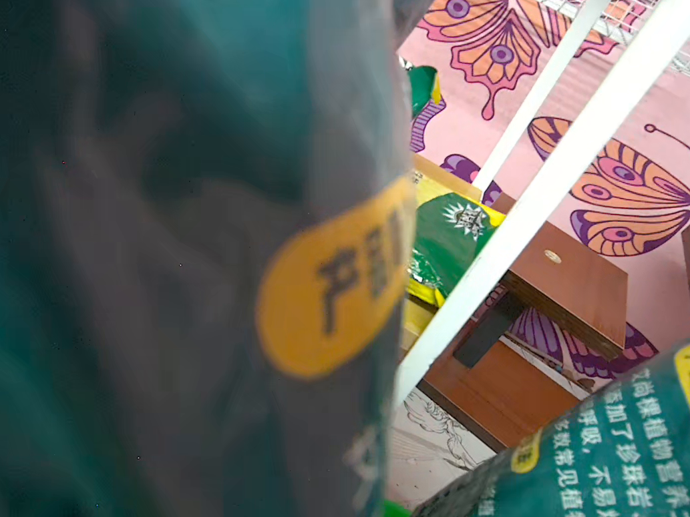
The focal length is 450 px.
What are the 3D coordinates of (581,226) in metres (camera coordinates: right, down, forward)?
(0.281, -0.033, 0.583)

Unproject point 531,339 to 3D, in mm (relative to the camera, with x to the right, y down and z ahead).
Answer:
(256, 108, 656)

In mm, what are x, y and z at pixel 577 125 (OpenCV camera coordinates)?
(71, -38, 153)

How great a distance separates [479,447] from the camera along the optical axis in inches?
18.36

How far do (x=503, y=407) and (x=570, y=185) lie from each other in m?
0.40

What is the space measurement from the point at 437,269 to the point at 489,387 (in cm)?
33.2

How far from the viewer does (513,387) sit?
0.53m

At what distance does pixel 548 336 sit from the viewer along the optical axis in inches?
25.40

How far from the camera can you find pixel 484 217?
0.924 feet

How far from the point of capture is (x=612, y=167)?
1.808 feet

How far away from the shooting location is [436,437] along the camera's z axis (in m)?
0.45

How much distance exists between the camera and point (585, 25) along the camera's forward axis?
0.31 m

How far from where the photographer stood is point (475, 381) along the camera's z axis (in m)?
0.51

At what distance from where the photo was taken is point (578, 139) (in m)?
0.15
